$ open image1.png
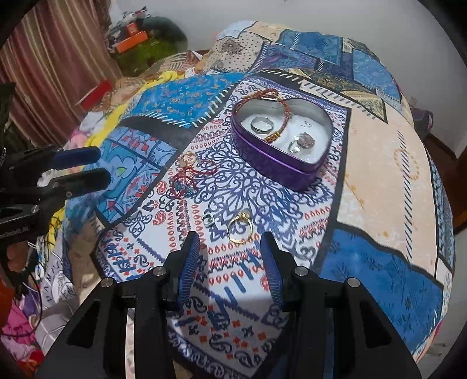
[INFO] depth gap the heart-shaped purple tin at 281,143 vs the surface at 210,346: 68 millimeters
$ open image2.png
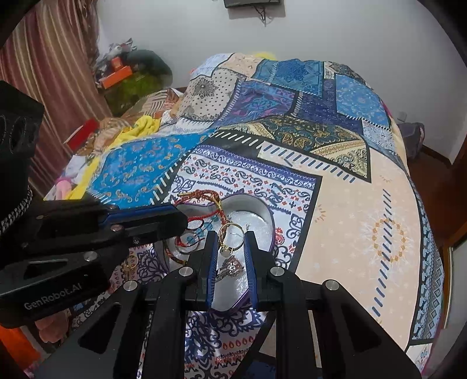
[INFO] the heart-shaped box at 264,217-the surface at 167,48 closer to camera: The heart-shaped box at 264,217
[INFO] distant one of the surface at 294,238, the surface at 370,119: The surface at 370,119
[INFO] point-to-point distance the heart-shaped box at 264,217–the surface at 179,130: 424 millimeters
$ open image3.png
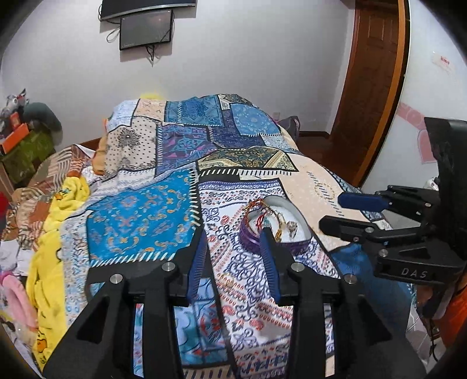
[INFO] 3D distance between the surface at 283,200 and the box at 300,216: 42 millimeters
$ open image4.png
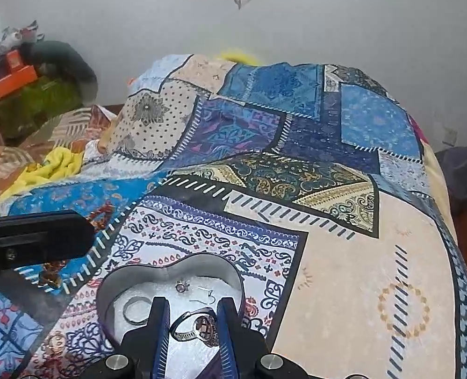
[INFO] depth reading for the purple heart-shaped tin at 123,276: 186 millimeters
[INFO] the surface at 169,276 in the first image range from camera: 75 millimeters
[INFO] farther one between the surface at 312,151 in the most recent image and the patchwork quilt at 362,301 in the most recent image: The surface at 312,151 in the most recent image
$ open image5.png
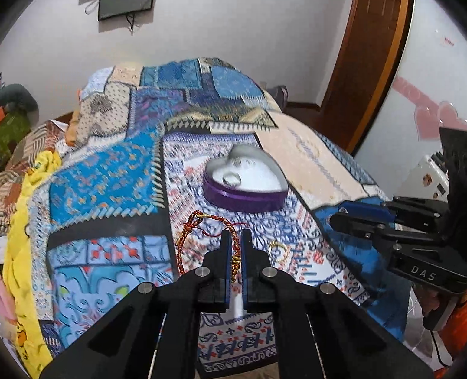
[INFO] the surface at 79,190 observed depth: 204 millimeters
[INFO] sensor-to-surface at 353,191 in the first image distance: 133 millimeters
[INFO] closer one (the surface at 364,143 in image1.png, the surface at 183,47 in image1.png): The surface at 364,143 in image1.png
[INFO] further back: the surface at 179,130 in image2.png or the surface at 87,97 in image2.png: The surface at 87,97 in image2.png
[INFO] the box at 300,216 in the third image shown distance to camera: 257 millimeters
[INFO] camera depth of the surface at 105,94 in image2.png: 1250 millimeters
